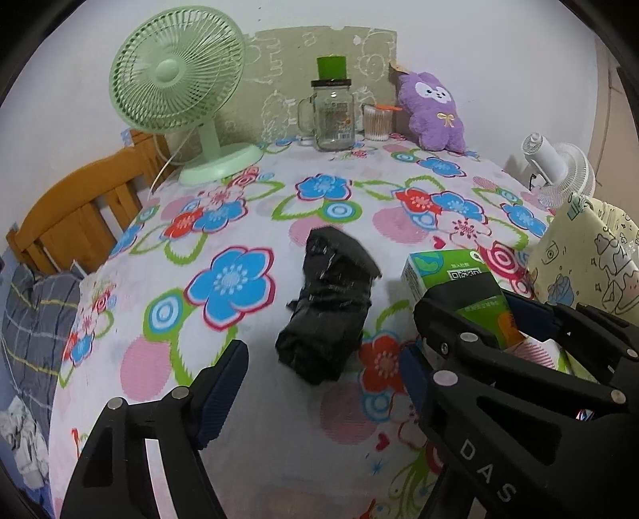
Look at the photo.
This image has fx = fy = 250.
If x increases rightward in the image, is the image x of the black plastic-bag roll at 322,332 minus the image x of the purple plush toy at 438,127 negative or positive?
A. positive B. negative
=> B.
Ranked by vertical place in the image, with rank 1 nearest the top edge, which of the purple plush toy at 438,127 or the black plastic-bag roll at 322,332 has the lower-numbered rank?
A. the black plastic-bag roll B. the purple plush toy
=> B.
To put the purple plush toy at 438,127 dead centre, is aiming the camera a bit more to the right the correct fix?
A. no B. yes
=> B.
